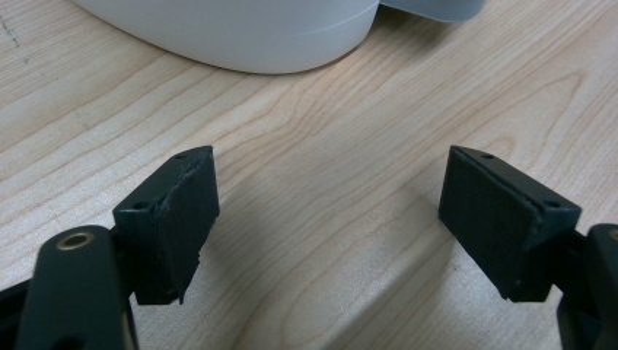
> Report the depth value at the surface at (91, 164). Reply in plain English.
The camera is separated from the surface at (91, 164) by 112 millimetres.
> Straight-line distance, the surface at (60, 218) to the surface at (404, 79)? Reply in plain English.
The surface at (60, 218) and the surface at (404, 79) are 136 millimetres apart.
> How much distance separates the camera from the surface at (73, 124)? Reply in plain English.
The depth at the surface at (73, 124) is 119 millimetres.
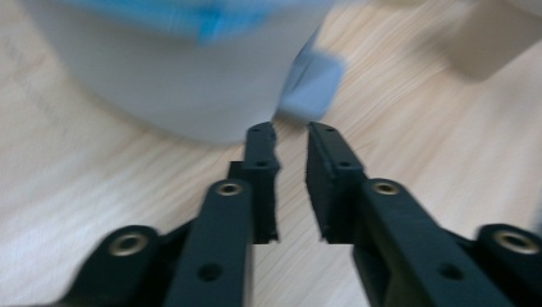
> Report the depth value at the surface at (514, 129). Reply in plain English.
The camera is separated from the surface at (514, 129) by 266 millimetres.
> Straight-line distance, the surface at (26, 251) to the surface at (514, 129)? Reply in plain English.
The surface at (26, 251) and the surface at (514, 129) are 395 millimetres apart.
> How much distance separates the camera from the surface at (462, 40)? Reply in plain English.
The depth at the surface at (462, 40) is 278 millimetres.
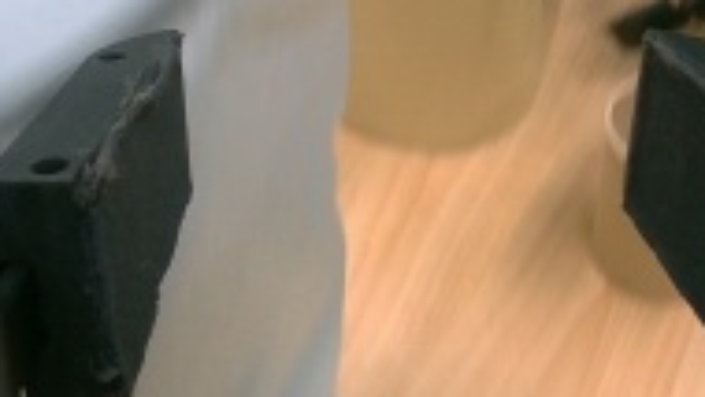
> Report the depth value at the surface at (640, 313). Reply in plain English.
The camera is separated from the surface at (640, 313) by 375 millimetres.
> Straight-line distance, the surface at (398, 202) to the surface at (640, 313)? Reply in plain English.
The surface at (398, 202) and the surface at (640, 313) are 128 millimetres apart.
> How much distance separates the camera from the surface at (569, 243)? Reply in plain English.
The depth at the surface at (569, 243) is 404 millimetres.
